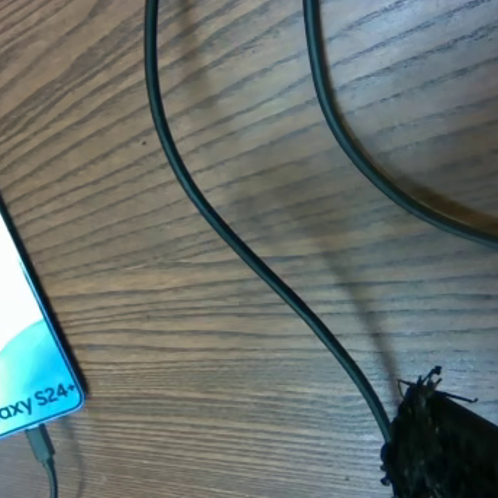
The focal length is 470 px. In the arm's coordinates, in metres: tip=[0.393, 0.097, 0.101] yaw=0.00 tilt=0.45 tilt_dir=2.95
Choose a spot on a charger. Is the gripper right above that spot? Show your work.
Charger: pixel (151, 49)
Where the gripper would land: (307, 239)
Error right in the picture ≈ -0.063 m
Error up in the picture ≈ 0.071 m
Picture right, in the arm's axes = (cos(yaw), sin(yaw)) = (cos(0.00), sin(0.00)) = (1.000, 0.000)
Picture up, in the arm's axes = (-sin(yaw), cos(yaw)) = (0.000, 1.000)
Move = error right × picture right + error up × picture up = -0.063 × (1.000, 0.000) + 0.071 × (0.000, 1.000) = (-0.063, 0.071) m
New position = tip + move = (0.393, 0.097) + (-0.063, 0.071) = (0.330, 0.168) m
Distance to move = √((-0.063)² + 0.071²) = 0.095 m
Lined up (within 0.02 m)? 0.095 ≥ 0.02, so no
